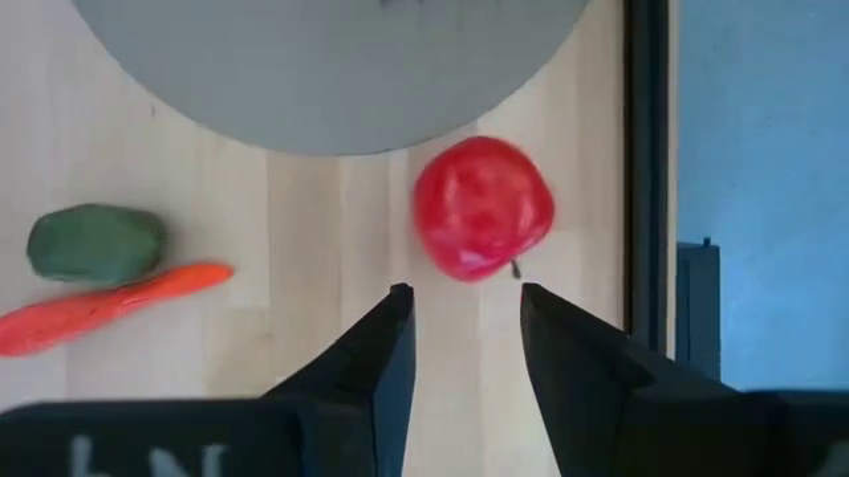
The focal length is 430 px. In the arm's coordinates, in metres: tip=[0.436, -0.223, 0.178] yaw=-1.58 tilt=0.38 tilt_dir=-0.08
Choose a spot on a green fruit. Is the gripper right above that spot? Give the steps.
Green fruit: pixel (96, 244)
Spot straight below the gripper: (432, 271)
Gap right in the image ≈ -0.188 m
Gap up in the image ≈ 0.018 m
Image right, in the arm's axes = (cos(yaw), sin(yaw)) = (cos(-1.58), sin(-1.58)) = (-0.009, -1.000)
Image up, in the arm's axes = (-sin(yaw), cos(yaw)) = (1.000, -0.009)
Move = gap right × image right + gap up × image up = -0.188 × (-0.009, -1.000) + 0.018 × (1.000, -0.009) = (0.020, 0.188) m
New position = tip + move = (0.436, -0.223) + (0.020, 0.188) = (0.456, -0.035) m
Distance to move = √(0.020² + 0.188²) = 0.189 m
Lined up (within 0.02 m)? 0.189 ≥ 0.02, so no
